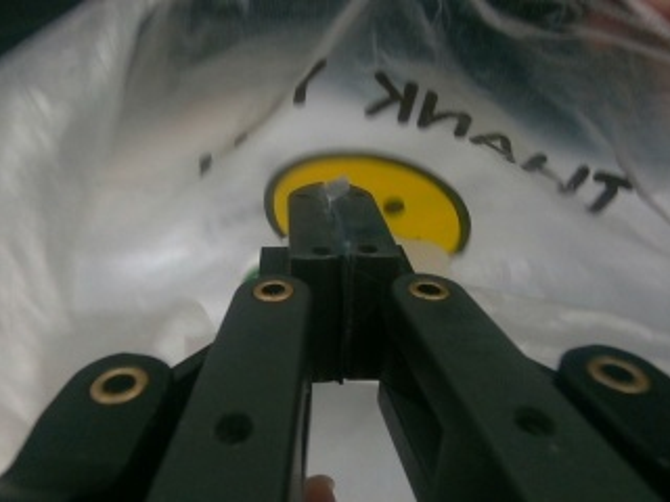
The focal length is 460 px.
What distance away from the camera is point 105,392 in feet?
0.200

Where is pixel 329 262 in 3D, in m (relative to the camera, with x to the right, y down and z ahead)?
(-0.001, 0.002, 0.093)

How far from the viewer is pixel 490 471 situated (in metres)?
0.051

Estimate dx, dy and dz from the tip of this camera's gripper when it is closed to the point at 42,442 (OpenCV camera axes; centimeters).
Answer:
(-3.2, 2.8, -5.6)

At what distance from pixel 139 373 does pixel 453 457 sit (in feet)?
0.147

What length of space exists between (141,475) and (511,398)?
4.7 centimetres

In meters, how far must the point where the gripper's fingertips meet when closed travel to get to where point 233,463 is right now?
0.066

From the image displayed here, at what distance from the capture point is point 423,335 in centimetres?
7.1

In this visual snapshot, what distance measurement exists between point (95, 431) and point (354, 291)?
0.176ft

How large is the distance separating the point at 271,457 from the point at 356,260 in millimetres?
49

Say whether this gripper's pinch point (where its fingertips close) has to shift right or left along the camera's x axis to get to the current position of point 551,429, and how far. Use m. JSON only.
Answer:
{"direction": "right", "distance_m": 0.029}

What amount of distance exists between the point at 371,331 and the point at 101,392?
5.3 cm

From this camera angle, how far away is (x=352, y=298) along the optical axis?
0.306ft

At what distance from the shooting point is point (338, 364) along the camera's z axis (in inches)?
3.87

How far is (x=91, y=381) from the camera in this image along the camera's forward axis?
6.1 cm

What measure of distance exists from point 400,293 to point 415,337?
0.47 inches

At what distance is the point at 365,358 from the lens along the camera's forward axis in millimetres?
97

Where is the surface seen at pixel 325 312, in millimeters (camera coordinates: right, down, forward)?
(-2, 13, 95)

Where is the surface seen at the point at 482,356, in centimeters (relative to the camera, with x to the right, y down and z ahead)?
(2.1, 1.5, 6.6)

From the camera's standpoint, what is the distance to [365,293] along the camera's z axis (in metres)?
0.094

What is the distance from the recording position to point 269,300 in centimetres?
7.9
